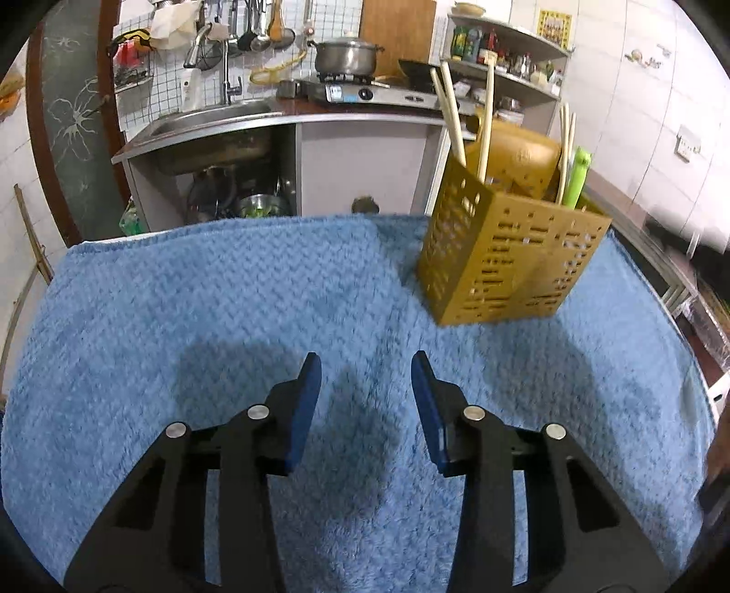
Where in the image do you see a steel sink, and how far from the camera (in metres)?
(199, 117), 0.763 metres

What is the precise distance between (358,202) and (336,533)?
117.4 cm

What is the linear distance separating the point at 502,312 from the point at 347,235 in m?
0.184

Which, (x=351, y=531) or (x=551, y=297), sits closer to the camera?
(x=351, y=531)

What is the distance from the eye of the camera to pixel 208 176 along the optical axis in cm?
111.5

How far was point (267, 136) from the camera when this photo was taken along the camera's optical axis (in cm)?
82.9

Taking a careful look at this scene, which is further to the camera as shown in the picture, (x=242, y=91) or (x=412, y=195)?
(x=412, y=195)

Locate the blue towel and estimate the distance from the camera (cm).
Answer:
[229,296], 23.6 cm

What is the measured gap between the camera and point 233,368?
0.620ft

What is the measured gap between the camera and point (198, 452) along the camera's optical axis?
0.198 ft

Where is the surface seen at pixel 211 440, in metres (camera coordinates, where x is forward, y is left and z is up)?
(0.066, 0.046, -0.045)

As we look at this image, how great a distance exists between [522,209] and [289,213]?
1.079 m

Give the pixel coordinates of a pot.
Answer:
(347,55)

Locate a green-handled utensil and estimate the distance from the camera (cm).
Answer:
(576, 178), 19.9 cm

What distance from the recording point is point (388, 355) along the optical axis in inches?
8.48

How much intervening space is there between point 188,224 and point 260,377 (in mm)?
1381

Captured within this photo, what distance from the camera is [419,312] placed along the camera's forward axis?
9.82 inches

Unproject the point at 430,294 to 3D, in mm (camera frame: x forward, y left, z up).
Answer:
(259, -61, -3)

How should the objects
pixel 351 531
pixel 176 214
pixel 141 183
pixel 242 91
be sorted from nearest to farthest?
1. pixel 351 531
2. pixel 141 183
3. pixel 242 91
4. pixel 176 214

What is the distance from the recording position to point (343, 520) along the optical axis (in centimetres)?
12.7

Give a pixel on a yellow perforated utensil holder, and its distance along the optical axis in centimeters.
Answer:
(511, 255), 19.2 centimeters

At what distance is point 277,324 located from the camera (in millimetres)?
223
